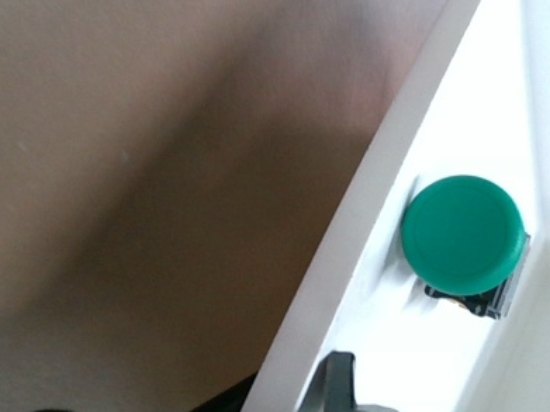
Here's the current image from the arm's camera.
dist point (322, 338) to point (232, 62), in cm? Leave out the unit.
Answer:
11.3
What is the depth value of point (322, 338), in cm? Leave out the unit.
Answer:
13.3
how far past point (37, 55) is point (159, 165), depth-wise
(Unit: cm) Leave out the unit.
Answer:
4.5
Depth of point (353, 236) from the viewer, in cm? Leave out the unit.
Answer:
14.1
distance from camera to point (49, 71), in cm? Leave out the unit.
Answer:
15.4
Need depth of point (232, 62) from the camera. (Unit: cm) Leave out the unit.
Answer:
20.2
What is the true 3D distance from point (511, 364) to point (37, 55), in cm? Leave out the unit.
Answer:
32.4
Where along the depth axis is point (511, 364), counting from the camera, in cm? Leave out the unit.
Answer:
34.4
